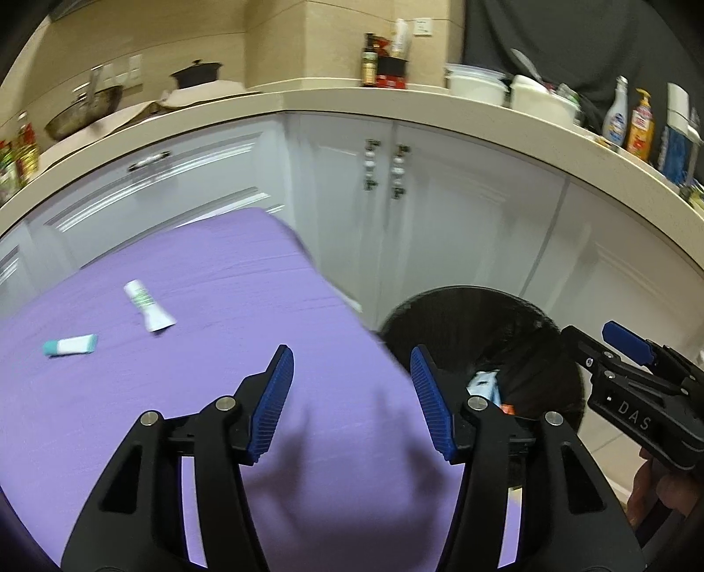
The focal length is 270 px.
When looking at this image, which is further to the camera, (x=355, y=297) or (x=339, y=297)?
(x=355, y=297)

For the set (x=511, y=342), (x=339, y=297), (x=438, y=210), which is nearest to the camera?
(x=339, y=297)

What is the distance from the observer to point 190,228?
33.5 centimetres

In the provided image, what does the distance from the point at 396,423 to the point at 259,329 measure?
125mm

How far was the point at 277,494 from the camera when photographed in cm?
11.4

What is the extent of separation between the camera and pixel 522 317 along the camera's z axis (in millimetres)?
340

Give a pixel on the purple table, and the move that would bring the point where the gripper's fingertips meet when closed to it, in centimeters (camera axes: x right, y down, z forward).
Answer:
(185,282), offset (-17.6, -3.7, 11.5)

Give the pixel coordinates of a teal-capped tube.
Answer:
(71, 344)

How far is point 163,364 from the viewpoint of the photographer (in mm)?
170

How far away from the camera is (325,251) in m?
0.889

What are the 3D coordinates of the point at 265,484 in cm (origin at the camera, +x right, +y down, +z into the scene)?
(-5.0, 11.3, 11.7)

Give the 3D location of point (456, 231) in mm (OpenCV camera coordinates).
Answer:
(201, -105, 502)

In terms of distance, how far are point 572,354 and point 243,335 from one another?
0.778 ft

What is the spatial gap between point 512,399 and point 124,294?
0.558 m

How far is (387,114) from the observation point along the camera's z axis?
0.449 metres

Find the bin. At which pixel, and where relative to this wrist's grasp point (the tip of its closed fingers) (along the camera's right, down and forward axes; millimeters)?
[467, 308], offset (164, 0, 240)

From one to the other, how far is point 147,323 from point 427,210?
0.512 metres

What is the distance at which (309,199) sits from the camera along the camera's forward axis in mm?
815

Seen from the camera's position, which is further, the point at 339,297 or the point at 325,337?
the point at 339,297

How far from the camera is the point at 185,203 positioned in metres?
0.619
